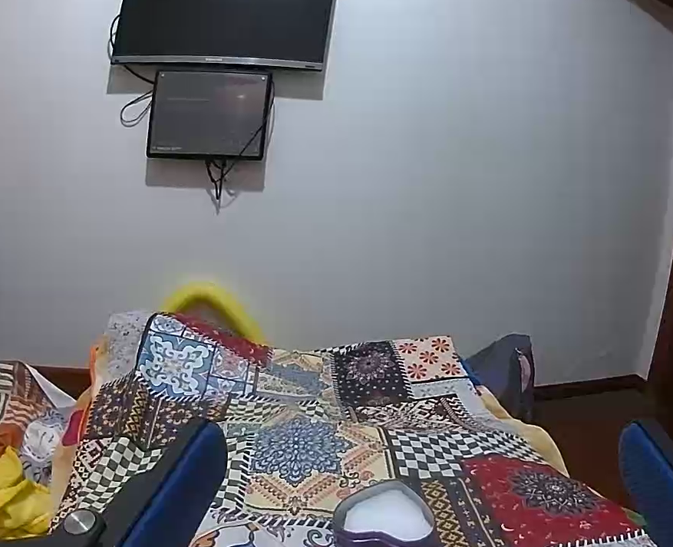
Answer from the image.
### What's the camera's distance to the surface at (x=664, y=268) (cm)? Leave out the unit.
188.4

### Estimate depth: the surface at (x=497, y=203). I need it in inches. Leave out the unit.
67.4

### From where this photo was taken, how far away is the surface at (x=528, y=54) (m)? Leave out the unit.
1.600

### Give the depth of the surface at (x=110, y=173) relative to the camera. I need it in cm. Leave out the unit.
146.7

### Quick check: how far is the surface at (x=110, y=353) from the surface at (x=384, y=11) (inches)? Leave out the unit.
55.0

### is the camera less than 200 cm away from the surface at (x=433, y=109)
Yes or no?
yes

